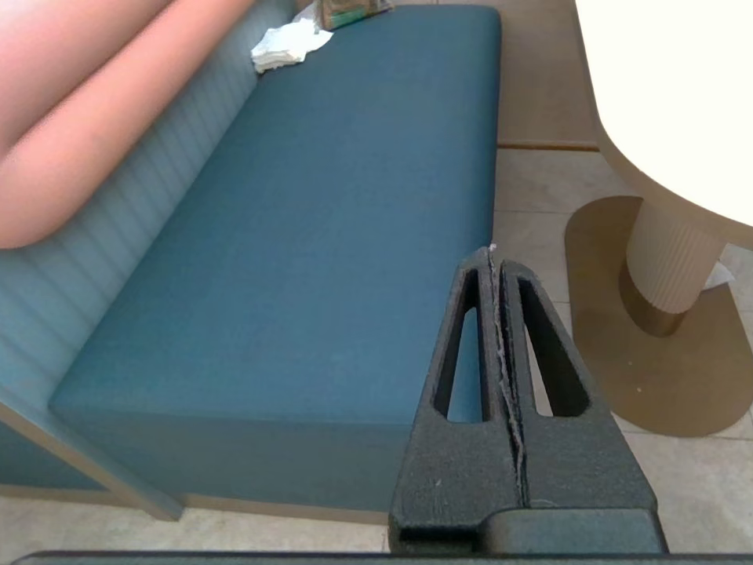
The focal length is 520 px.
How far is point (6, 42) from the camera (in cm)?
50.9
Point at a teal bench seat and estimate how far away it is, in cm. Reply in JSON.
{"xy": [240, 387], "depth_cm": 59.2}
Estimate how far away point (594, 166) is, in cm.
165.7
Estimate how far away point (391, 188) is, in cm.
82.3
